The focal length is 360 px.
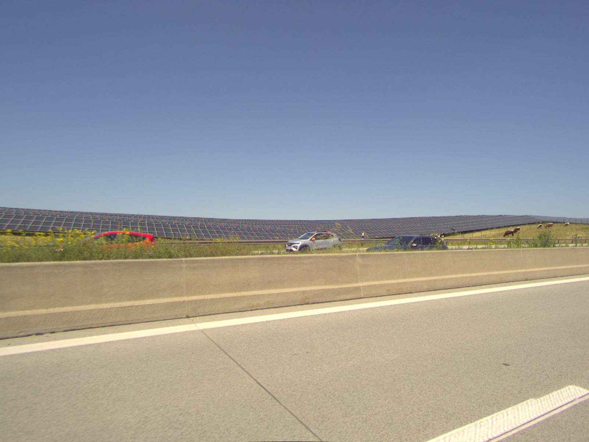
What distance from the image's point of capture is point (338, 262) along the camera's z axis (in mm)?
7467

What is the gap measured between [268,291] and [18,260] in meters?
3.68

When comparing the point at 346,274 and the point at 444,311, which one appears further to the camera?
the point at 346,274

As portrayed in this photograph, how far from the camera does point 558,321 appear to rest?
583 centimetres

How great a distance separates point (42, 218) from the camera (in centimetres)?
4553

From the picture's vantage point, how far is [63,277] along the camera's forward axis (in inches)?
198

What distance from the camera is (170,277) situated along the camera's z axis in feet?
18.9

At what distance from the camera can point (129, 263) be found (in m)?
5.42

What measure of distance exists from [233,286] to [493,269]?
771 centimetres

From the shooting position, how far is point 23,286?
475 cm

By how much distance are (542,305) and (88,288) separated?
310 inches

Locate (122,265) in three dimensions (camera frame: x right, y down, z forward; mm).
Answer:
(-2563, 630, 5404)

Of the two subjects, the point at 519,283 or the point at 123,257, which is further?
the point at 519,283

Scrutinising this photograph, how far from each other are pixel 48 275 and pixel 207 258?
2205 mm

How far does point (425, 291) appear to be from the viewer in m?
8.05

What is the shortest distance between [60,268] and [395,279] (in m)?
6.39

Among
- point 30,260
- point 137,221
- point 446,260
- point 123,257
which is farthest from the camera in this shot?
point 137,221

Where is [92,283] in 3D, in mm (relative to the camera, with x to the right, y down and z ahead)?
(-2886, 854, 5175)

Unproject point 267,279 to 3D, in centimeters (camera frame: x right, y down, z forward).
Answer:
(-49, 102, 655)

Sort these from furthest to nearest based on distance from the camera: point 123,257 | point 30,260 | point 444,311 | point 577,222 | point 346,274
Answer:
point 577,222, point 346,274, point 444,311, point 123,257, point 30,260

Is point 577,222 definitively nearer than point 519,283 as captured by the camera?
No

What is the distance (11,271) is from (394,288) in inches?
270

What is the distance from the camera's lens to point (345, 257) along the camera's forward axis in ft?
24.8
